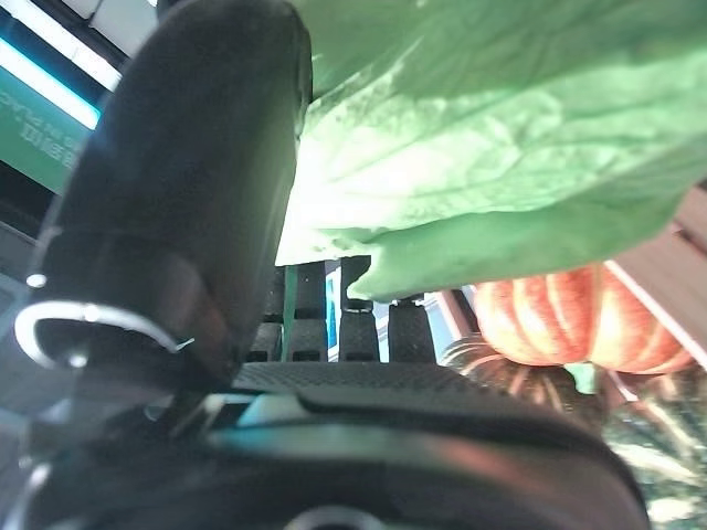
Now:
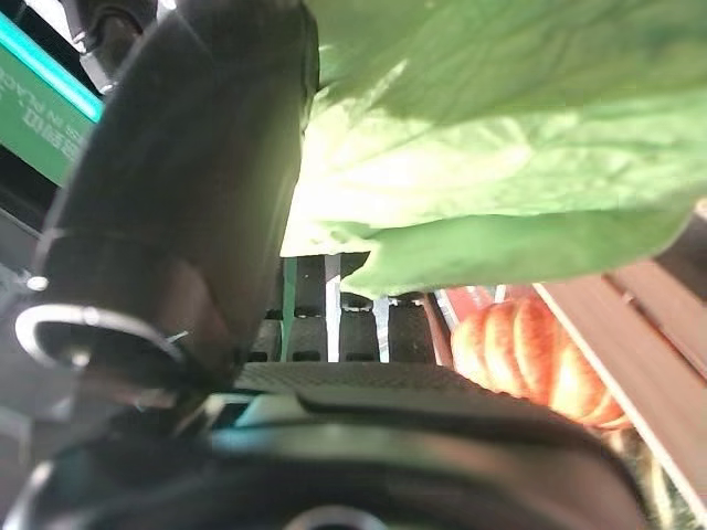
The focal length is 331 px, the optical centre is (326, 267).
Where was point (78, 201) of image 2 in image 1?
on the gripper
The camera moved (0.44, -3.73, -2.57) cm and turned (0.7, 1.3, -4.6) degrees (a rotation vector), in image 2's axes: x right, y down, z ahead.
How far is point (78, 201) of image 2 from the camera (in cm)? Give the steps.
Match in image 1: it moves with the camera, so can't triangulate
Estimated depth: about 5.0 cm
